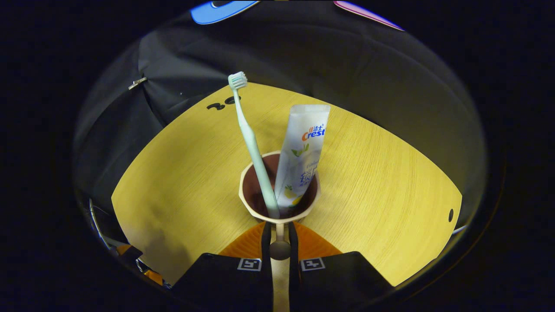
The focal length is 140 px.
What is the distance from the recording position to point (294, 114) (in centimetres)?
8.3

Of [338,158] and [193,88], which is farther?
[193,88]

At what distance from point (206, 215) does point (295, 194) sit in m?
0.189

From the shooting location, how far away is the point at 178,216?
0.209 metres

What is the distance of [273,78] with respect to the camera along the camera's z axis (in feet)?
1.232

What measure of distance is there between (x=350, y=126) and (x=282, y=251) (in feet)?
1.075

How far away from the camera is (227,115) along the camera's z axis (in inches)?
14.68

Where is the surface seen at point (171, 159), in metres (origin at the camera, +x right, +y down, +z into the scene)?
(-0.290, -0.002, 0.300)

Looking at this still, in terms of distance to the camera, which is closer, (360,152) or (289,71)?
(360,152)

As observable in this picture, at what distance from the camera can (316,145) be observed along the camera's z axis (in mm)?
94

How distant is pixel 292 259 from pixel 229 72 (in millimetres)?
621

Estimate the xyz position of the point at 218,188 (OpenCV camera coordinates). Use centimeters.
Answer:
(-11.3, 6.1, 24.2)

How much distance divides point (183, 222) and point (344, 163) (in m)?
0.347

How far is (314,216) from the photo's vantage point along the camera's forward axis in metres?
0.200

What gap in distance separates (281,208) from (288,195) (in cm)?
2.5

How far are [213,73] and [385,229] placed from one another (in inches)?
30.80

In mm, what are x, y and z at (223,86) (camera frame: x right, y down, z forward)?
(-247, -377, 517)

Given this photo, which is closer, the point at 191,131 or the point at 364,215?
the point at 364,215

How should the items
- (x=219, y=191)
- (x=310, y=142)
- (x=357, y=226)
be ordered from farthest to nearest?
1. (x=219, y=191)
2. (x=357, y=226)
3. (x=310, y=142)

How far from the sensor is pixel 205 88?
1.714ft

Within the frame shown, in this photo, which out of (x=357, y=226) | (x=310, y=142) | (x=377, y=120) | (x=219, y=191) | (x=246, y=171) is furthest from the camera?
(x=377, y=120)

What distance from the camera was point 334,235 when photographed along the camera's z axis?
17.7cm

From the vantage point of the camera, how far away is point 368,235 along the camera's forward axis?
0.541ft
